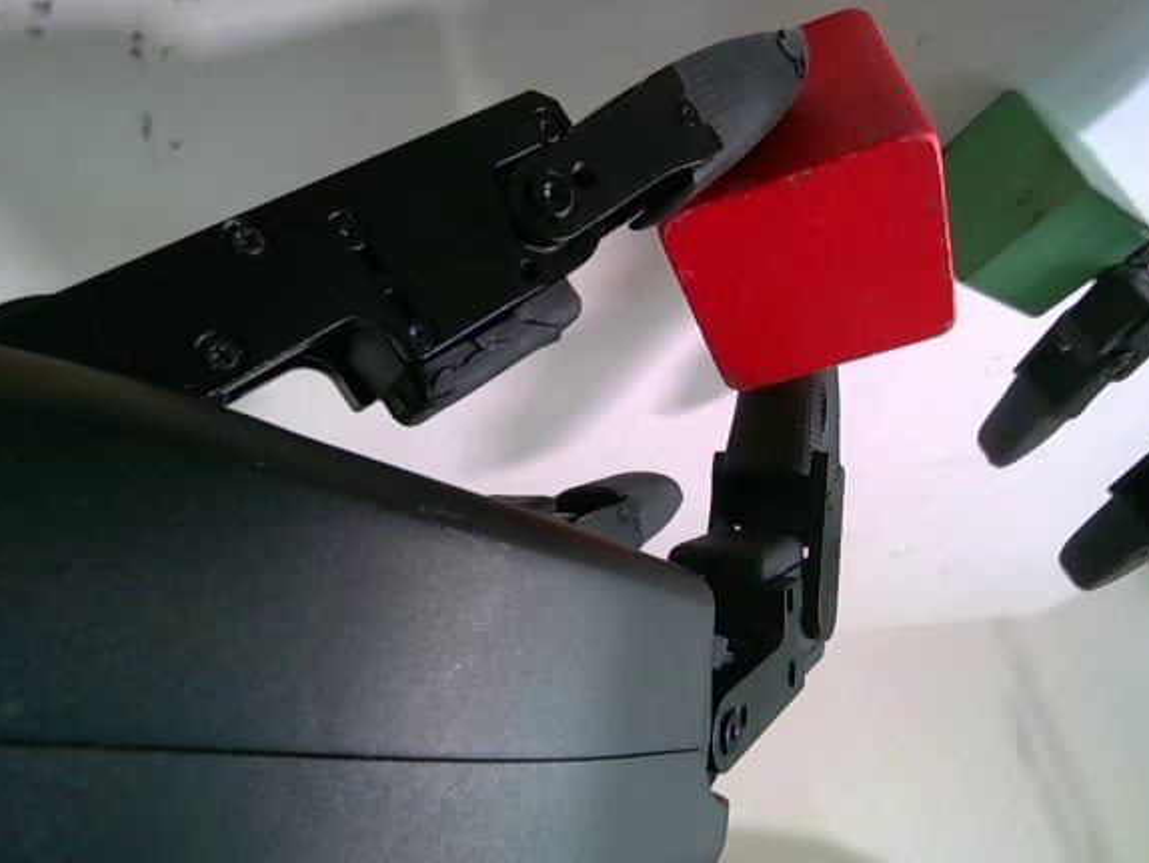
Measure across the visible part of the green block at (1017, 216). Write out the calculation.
Physical span ≈ 6.3 cm
Opposite edges: (949, 145), (1082, 283)
Span in pixels = √((1082 − 949)² + (283 − 145)²) = 192 px
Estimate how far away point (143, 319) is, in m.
0.070
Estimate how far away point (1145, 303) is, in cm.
24.1
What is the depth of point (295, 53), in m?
0.190
